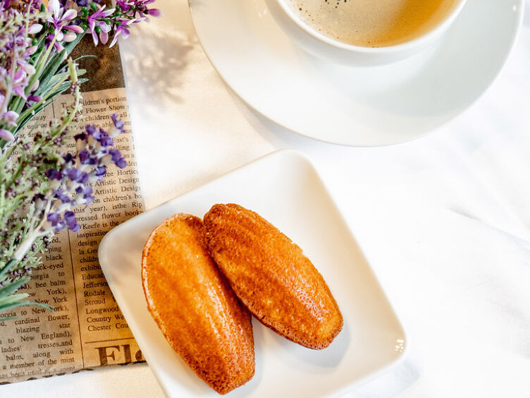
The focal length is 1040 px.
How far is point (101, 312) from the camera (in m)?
0.49
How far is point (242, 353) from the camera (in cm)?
46.1
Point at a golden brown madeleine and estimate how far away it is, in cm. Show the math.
Position in the image: (196, 304)
Edges: (161, 225), (235, 387)
Size in pixels = sqrt((235 - 161)^2 + (387 - 225)^2) = 178 px
Actual size ≈ 7.8 cm
Distance = focal length * actual size / size in pixels = 1040 * 7.8 / 178 = 45.6 cm
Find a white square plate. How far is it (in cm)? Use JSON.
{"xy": [275, 354], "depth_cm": 47.6}
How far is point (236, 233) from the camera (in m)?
0.46
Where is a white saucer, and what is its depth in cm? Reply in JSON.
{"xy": [315, 78], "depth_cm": 47.4}
